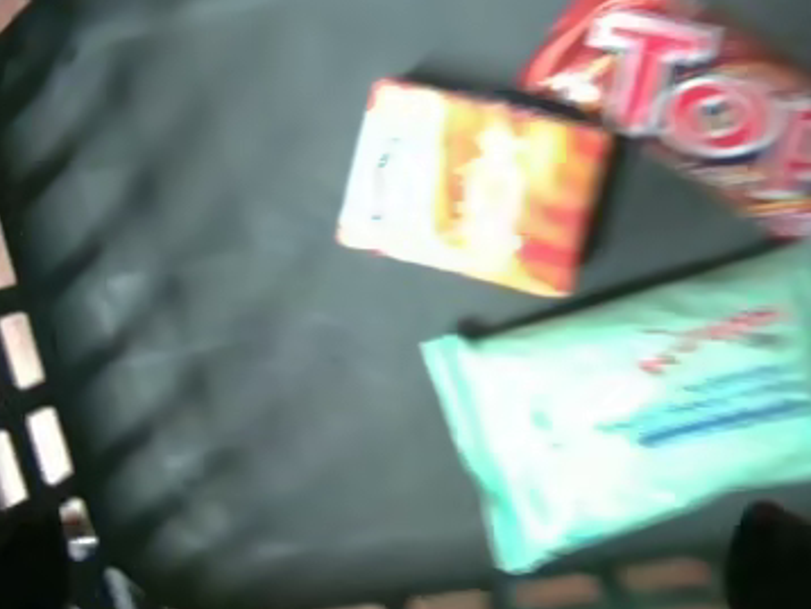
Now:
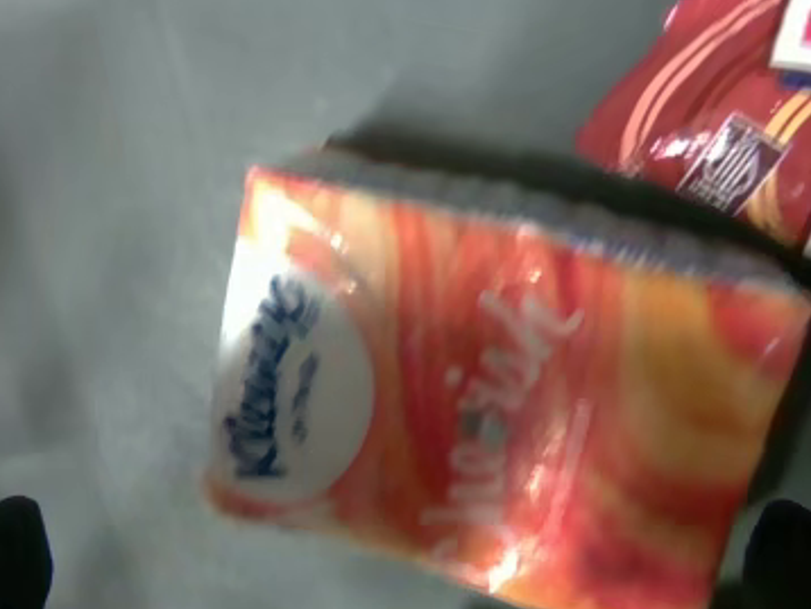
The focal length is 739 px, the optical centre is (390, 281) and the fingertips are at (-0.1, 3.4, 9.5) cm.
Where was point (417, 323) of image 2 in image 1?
[450, 145]
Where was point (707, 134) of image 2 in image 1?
[567, 74]
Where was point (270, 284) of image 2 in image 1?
[385, 129]
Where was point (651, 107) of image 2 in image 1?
[546, 63]
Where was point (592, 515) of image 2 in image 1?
[523, 226]
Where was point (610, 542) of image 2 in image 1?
[531, 239]
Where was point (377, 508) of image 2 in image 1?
[430, 231]
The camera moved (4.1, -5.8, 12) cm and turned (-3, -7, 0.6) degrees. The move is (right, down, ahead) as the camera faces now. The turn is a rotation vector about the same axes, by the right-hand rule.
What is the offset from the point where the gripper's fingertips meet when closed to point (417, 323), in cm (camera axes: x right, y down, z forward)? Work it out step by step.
In image 1: (450, 145)
Lens distortion: small
Without the rotation = (450, 145) rotated by (3, 7, -0.6) degrees = (542, 101)
Shift in y = 101 - 323 = -222 px
Pixels from centre = 101 - 281 = -180 px
Depth = (focal length × move down - pixels from centre × move ahead) / shift = (739 × (-5.8) - (-180) × 12) / (-222) = (-4286.2 - (-2160)) / (-222) = -2126.2 / (-222) = 9.6 cm
Right of the camera = (x - centre x) × depth / focal length = (417 - 390) × 9.6 / 739 = 0.4 cm
Down from the camera = (y - centre y) × depth / focal length = (323 - 281) × 9.6 / 739 = 0.5 cm
From the fingertips = (right, down, depth) - fingertips = (0.4, 0.5, 9.6) - (-0.1, 3.4, 9.5) = (0.5, -2.9, 0.1) cm
Would closing now pinch that exact spot? no
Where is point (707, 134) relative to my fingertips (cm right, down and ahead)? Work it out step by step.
In image 1: (567, 74)
Lens distortion: small
Without the rotation = (567, 74) rotated by (3, 7, -0.6) degrees = (667, 20)
Shift in y = 20 - 134 = -114 px
Pixels from centre = 20 - 281 = -261 px
Depth = (focal length × move down - pixels from centre × move ahead) / shift = (739 × (-5.8) - (-261) × 12) / (-114) = (-4286.2 - (-3132)) / (-114) = -1154.2 / (-114) = 10.1 cm
Right of the camera = (x - centre x) × depth / focal length = (707 - 390) × 10.1 / 739 = 4.3 cm
Down from the camera = (y - centre y) × depth / focal length = (134 - 281) × 10.1 / 739 = -2.0 cm
From the fingertips = (right, down, depth) - fingertips = (4.3, -2.0, 10.1) - (-0.1, 3.4, 9.5) = (4.4, -5.4, 0.6) cm
Would closing now pinch that exact spot? no
